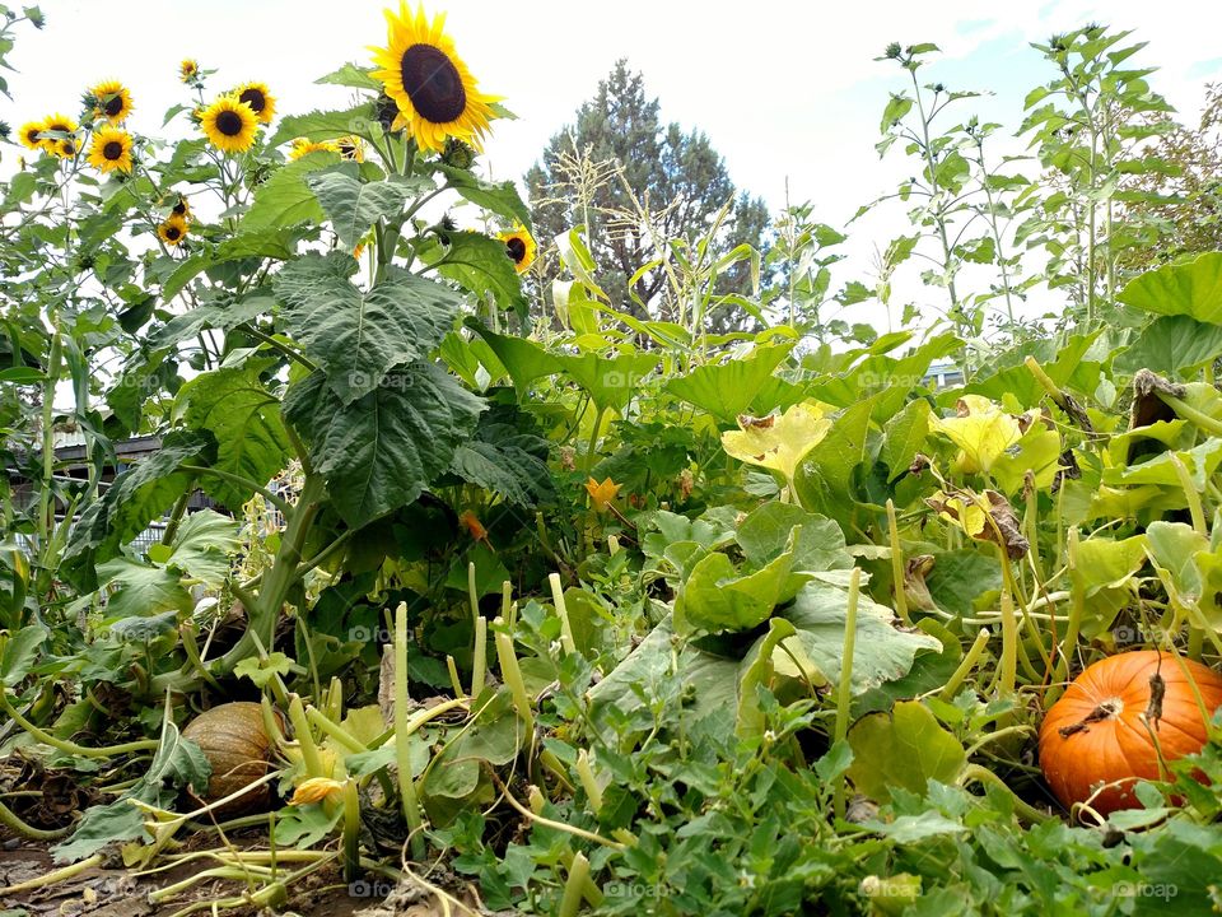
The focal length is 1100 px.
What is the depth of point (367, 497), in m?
1.707
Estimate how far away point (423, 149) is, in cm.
204.5
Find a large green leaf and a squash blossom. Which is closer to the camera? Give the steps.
Large green leaf: at (383, 437), depth ~ 173.6 cm
Squash blossom: at (982, 432), depth ~ 145.0 cm
Compare the depths: 145.0 < 173.6
Closer to the camera: squash blossom
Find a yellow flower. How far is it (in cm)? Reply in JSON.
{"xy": [778, 438], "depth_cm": 150.4}
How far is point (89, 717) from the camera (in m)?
2.020
